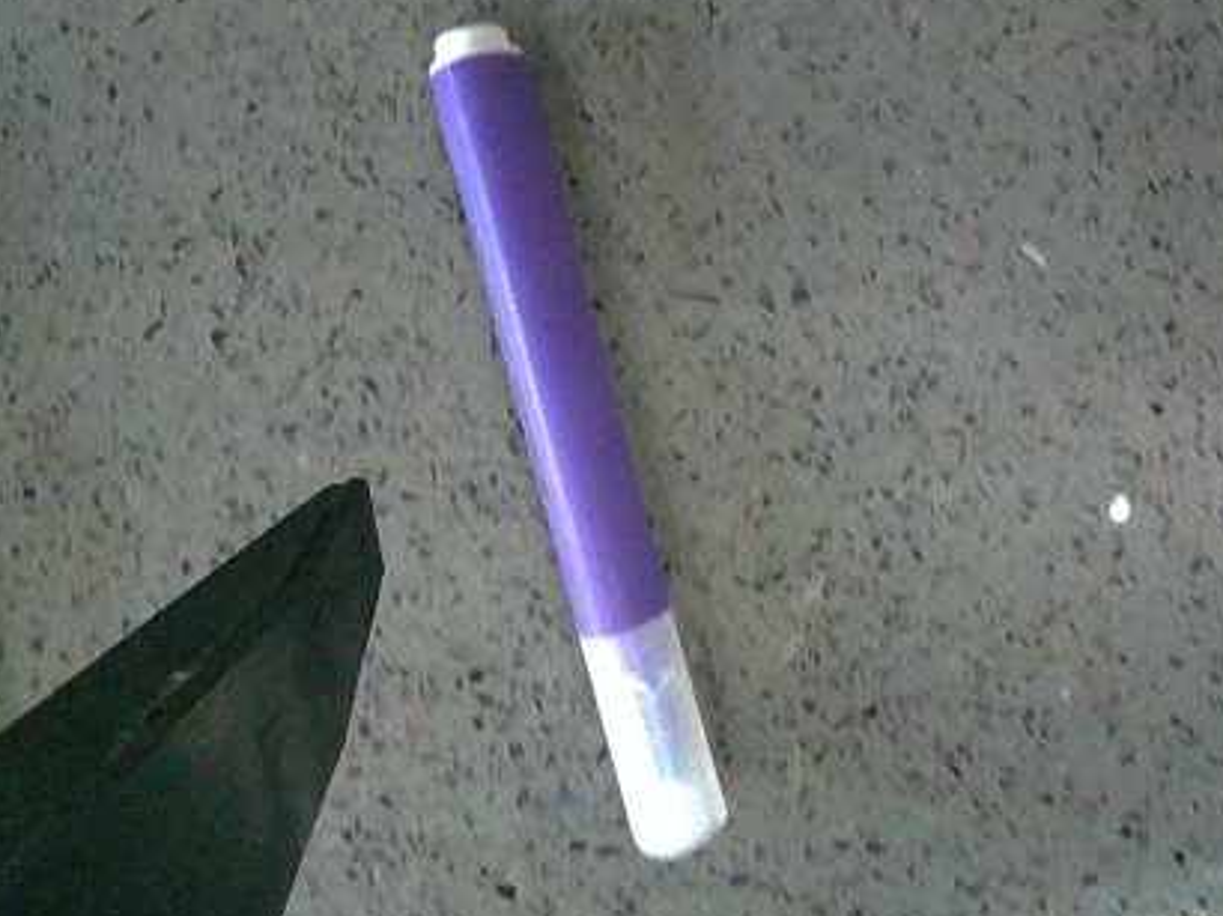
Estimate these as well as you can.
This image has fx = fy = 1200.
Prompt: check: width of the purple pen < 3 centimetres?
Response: yes

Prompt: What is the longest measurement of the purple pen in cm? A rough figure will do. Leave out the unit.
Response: 13

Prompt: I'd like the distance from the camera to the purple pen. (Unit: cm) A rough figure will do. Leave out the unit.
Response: 18

